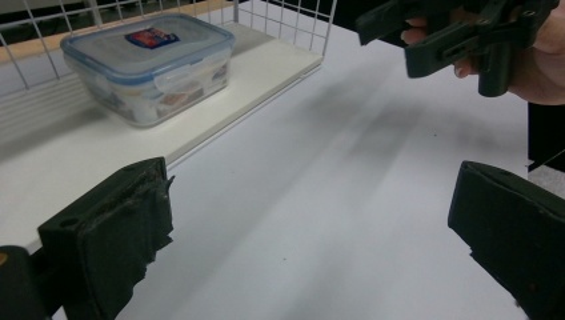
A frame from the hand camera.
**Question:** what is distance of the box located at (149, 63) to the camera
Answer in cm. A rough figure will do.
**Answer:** 22 cm

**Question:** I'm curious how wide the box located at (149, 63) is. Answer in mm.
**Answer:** 124 mm

